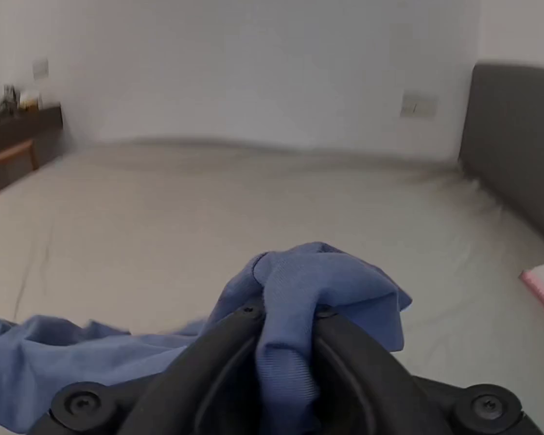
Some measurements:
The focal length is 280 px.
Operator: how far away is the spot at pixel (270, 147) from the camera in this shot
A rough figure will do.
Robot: 50 in.
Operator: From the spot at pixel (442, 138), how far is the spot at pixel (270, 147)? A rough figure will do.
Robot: 34 in.
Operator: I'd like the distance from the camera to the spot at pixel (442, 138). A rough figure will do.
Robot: 45 in.
